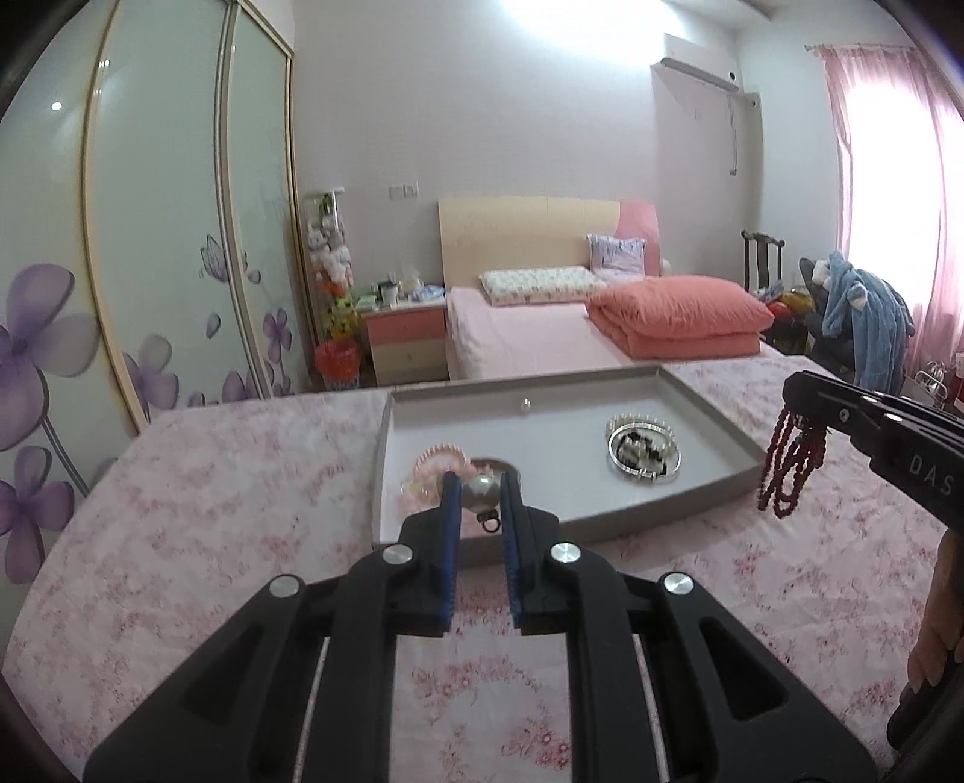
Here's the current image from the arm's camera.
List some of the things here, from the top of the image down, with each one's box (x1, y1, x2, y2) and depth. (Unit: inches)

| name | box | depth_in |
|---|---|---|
| floral pillow | [587, 234, 646, 283] | 81.9 |
| floral pillow | [480, 266, 605, 307] | 73.1 |
| pink folded quilt | [586, 276, 774, 360] | 45.4 |
| pink nightstand | [362, 298, 449, 387] | 78.3 |
| red trash bin | [315, 339, 361, 391] | 73.8 |
| gray rectangular tray | [373, 365, 765, 565] | 14.4 |

